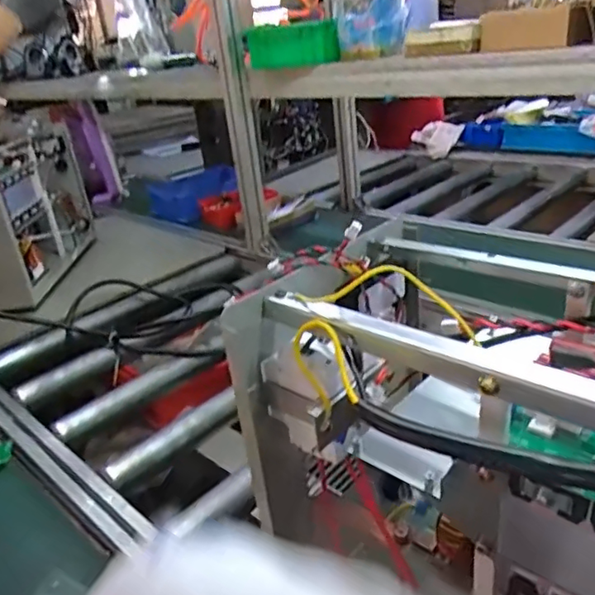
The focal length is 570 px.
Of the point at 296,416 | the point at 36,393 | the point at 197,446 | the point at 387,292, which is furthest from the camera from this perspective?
the point at 36,393

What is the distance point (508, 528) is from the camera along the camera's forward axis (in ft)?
2.147

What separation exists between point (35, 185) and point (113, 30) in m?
1.207

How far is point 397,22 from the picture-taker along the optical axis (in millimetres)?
1038

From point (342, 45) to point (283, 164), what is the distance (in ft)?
4.134

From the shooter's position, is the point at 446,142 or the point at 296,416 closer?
the point at 296,416

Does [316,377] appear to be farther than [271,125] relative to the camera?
No

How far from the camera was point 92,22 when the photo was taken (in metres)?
2.211

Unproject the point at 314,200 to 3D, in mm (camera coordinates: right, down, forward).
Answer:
(48, -273, 1592)

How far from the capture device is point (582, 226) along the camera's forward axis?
131.4 centimetres

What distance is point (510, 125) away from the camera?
6.575 ft

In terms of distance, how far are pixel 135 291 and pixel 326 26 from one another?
667mm

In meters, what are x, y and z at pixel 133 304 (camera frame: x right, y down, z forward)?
(-0.355, 0.015, 1.234)

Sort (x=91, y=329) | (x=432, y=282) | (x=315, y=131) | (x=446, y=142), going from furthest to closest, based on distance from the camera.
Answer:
(x=315, y=131) > (x=446, y=142) > (x=91, y=329) > (x=432, y=282)

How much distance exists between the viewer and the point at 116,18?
7.394 ft

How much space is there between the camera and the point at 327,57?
1089 millimetres

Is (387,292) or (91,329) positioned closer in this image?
(387,292)

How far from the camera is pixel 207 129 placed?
210.6 cm

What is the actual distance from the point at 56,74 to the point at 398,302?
2329 mm

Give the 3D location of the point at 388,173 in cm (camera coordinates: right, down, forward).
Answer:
(33.3, -45.0, 205.8)

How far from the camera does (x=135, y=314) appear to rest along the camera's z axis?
1231 mm

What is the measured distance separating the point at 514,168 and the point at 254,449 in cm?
181.9

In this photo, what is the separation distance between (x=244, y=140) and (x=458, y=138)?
1114mm
